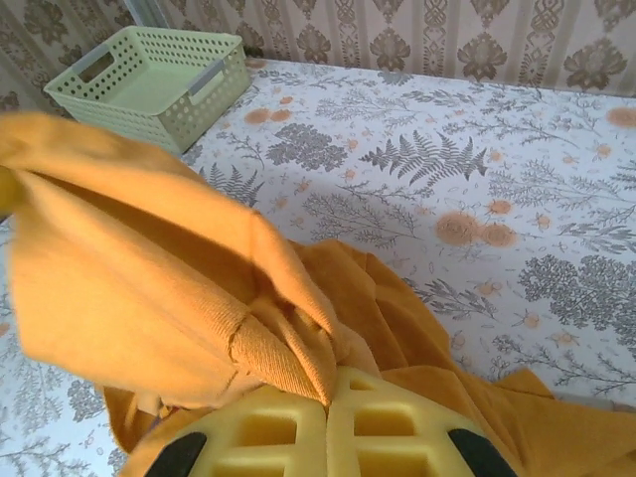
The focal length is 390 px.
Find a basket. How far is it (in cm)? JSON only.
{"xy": [153, 84], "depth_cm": 73.9}
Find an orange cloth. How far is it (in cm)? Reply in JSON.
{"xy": [175, 300], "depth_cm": 8.8}
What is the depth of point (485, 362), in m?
0.336
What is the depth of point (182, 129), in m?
0.574
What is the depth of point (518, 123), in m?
0.497
